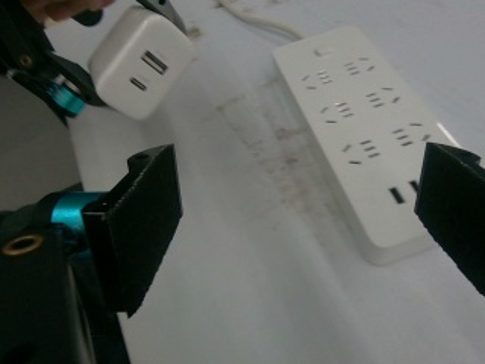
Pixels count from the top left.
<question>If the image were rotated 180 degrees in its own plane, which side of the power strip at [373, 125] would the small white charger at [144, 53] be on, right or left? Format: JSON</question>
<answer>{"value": "right"}</answer>
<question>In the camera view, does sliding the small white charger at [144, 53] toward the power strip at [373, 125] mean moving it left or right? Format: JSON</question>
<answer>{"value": "right"}</answer>
